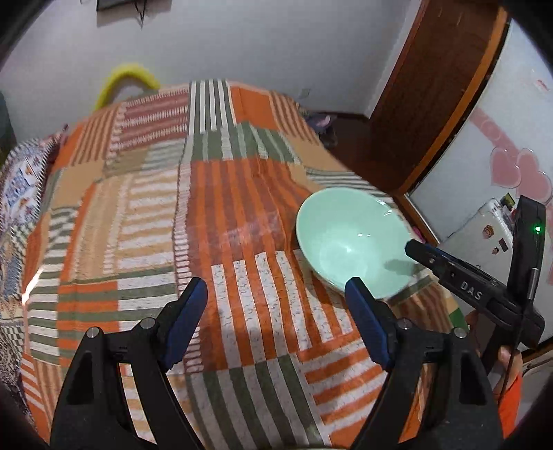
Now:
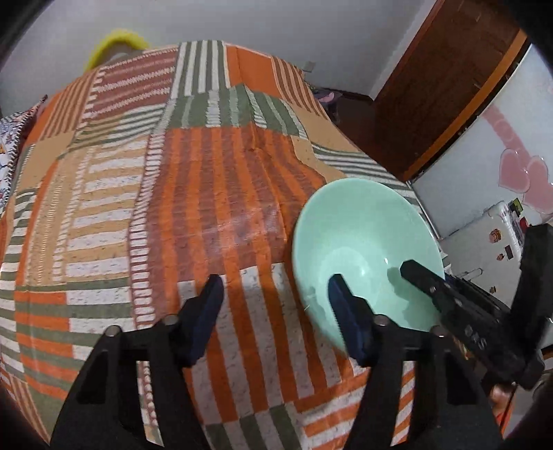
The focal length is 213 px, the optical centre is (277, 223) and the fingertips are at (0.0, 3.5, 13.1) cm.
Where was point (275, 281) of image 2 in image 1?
[278, 262]
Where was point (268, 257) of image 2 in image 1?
[273, 246]
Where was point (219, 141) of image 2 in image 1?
[233, 169]
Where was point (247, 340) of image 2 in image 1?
[260, 300]
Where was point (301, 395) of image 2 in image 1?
[302, 348]
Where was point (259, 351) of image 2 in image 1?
[269, 309]
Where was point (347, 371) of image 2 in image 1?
[337, 330]
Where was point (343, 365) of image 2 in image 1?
[333, 324]
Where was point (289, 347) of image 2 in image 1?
[290, 307]
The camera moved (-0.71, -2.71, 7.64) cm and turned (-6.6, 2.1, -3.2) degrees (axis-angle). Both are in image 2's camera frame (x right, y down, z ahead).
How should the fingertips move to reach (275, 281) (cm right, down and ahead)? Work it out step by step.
In image 1: (278, 262)
Lens distortion: small
Corrected for the turn = (278, 262) rotated by (6.6, -2.1, 3.2) degrees = (269, 237)
Disparity in y = 237 - 281 = -44 px
Pixels from centre = 237 - 223 = 14 px
Depth = (focal length * move down - pixels from centre * move ahead) / disparity = (213 * (-2.71) - 14 * 7.64) / (-44) = (-577.23 - 106.96) / (-44) = -684.19 / (-44) = 15.5 cm
Right of the camera = (x - centre x) * depth / focal length = (275 - 277) * 15.5 / 213 = -0.1 cm
Down from the camera = (y - centre y) * depth / focal length = (281 - 223) * 15.5 / 213 = 4.2 cm
From the fingertips = (right, down, depth) - fingertips = (-0.1, 4.2, 15.5) - (0.0, 3.5, 13.1) = (-0.1, 0.7, 2.4) cm
Would closing now pinch that exact spot? no
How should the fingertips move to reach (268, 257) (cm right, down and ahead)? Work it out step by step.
In image 1: (273, 246)
Lens distortion: small
Corrected for the turn = (273, 246) rotated by (6.6, -2.1, 3.2) degrees = (265, 221)
Disparity in y = 221 - 257 = -36 px
Pixels from centre = 221 - 223 = -2 px
Depth = (focal length * move down - pixels from centre * move ahead) / disparity = (213 * (-2.71) - (-2) * 7.64) / (-36) = (-577.23 - (-15.28)) / (-36) = -561.95 / (-36) = 15.6 cm
Right of the camera = (x - centre x) * depth / focal length = (268 - 277) * 15.6 / 213 = -0.7 cm
Down from the camera = (y - centre y) * depth / focal length = (257 - 223) * 15.6 / 213 = 2.5 cm
From the fingertips = (right, down, depth) - fingertips = (-0.7, 2.5, 15.6) - (0.0, 3.5, 13.1) = (-0.7, -1.0, 2.5) cm
Would closing now pinch that exact spot? no
